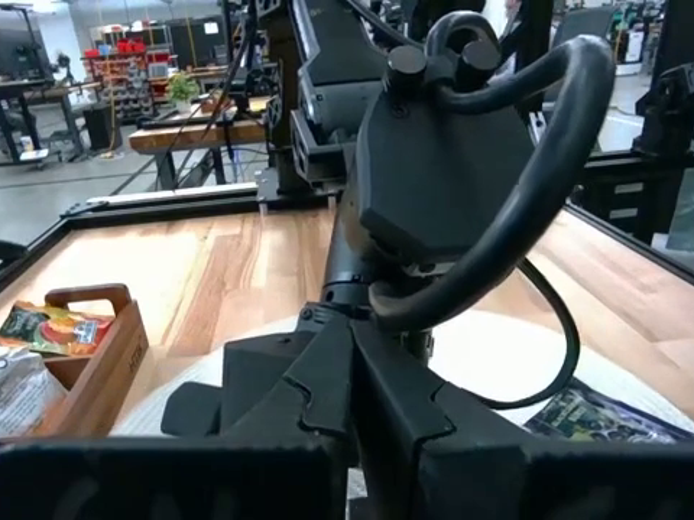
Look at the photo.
**Left or right of the claw is the wooden tray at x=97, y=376?**
Left.

**Looking at this photo, what's the depth of the wooden tray?**
Approx. 13 inches.

